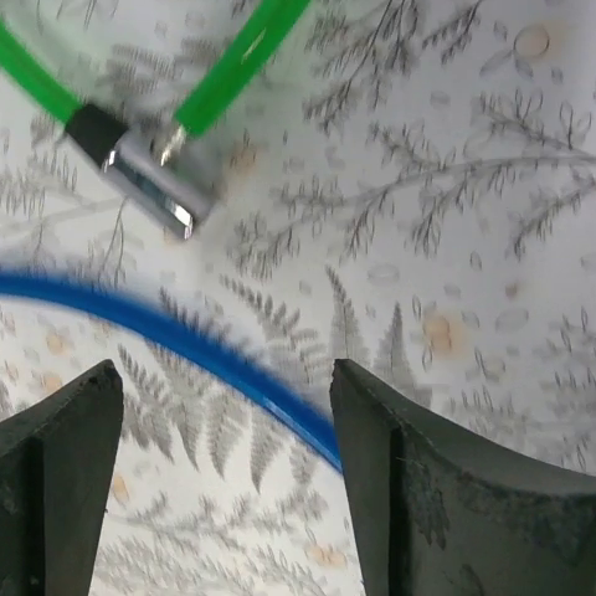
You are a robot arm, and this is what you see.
the green tube at column 189, row 117 horizontal side vs hand:
left
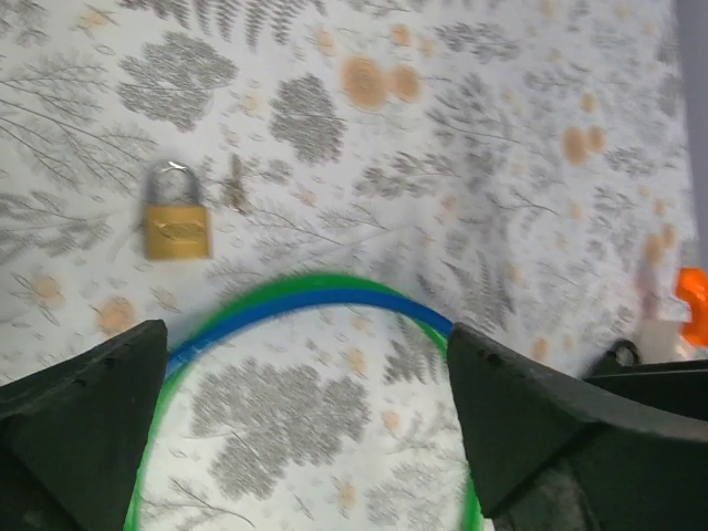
the blue hose horizontal side vs hand:
right
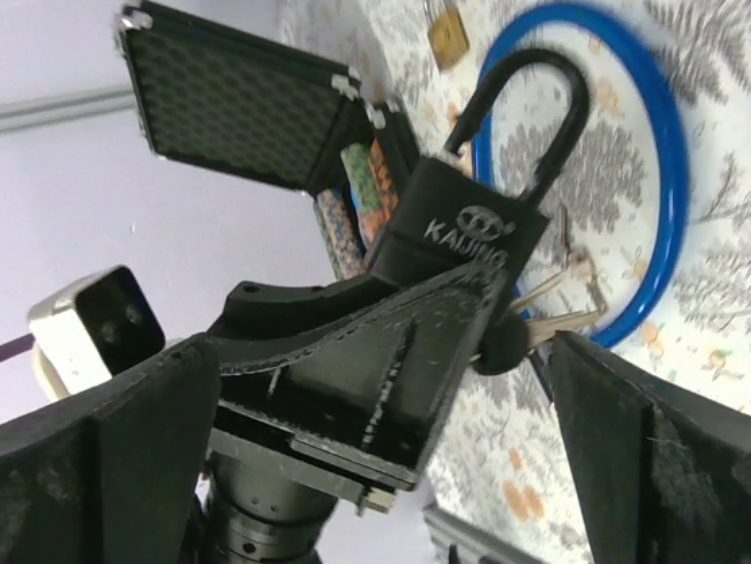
the brass padlock horizontal side vs hand:
right
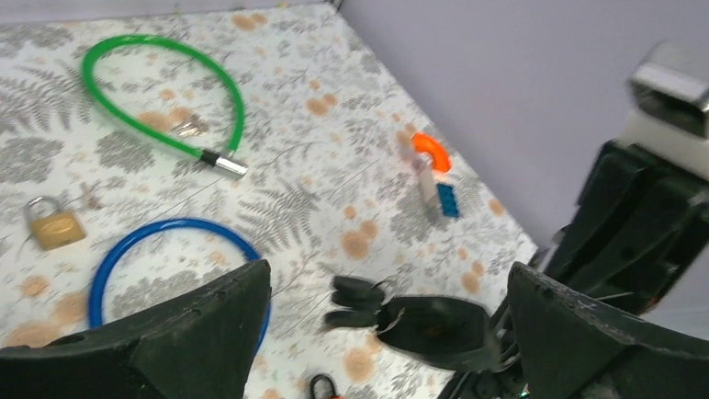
the brass padlock horizontal side vs hand:
left
